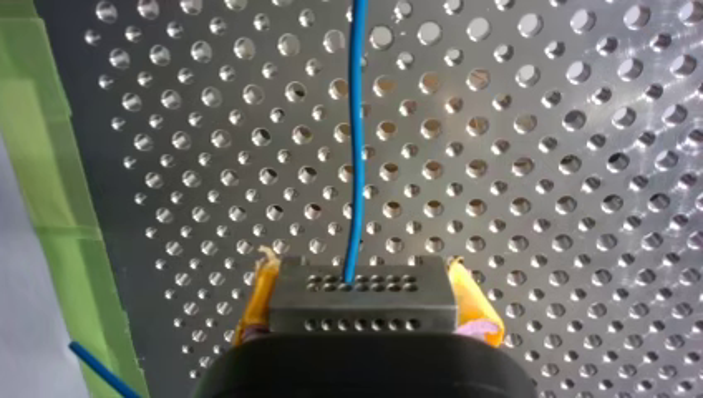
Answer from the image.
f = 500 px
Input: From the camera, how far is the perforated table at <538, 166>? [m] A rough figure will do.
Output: 0.23 metres
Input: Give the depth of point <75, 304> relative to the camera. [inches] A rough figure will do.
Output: 12 inches
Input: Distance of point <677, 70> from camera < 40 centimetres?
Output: yes
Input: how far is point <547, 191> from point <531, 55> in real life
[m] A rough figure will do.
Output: 0.06 metres
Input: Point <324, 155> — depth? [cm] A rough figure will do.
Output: 24 centimetres
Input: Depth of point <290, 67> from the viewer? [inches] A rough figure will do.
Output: 9 inches
